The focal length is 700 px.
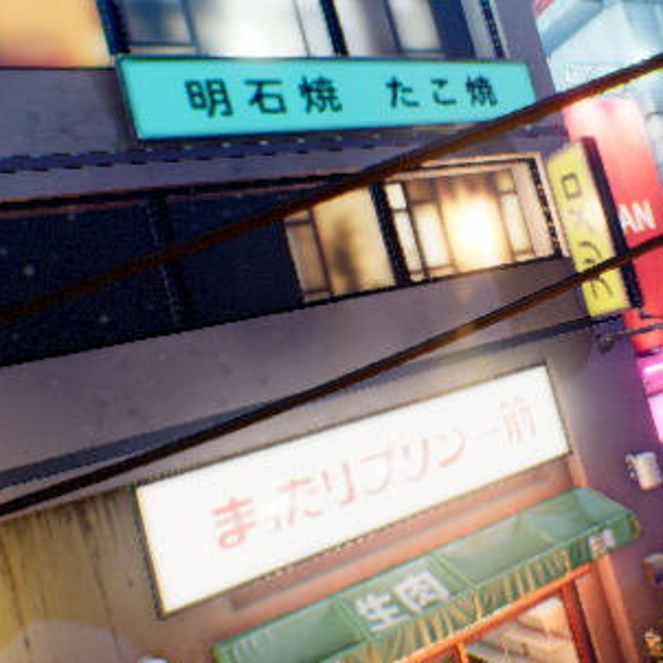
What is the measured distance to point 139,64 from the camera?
8222mm

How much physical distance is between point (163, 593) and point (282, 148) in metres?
5.08

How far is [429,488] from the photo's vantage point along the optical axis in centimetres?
867

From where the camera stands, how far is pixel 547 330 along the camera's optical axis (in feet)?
31.5

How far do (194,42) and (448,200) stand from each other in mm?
3936

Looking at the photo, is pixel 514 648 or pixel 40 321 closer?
pixel 40 321

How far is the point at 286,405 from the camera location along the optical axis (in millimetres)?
2232

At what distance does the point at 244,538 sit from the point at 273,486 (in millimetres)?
605

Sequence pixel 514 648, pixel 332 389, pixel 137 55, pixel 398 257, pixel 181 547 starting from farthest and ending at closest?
pixel 514 648 > pixel 398 257 > pixel 137 55 > pixel 181 547 > pixel 332 389

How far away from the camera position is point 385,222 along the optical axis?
9152mm

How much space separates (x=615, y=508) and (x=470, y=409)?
231 centimetres

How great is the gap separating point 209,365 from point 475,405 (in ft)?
11.2

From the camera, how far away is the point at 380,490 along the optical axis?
846cm

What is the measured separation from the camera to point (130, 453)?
24.8 feet

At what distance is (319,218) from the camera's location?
9.40 meters

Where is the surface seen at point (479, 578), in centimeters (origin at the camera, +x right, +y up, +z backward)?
(173, -282, -795)

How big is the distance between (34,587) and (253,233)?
440 centimetres

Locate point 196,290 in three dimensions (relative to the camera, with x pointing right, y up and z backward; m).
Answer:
(-1.51, 0.50, -8.73)

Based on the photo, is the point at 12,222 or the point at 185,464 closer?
the point at 185,464

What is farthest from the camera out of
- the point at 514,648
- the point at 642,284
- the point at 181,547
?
the point at 642,284

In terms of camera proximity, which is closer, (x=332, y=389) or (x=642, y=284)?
(x=332, y=389)

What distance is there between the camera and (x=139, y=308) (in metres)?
8.48

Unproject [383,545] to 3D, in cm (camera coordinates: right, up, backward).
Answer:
(69, -261, -873)
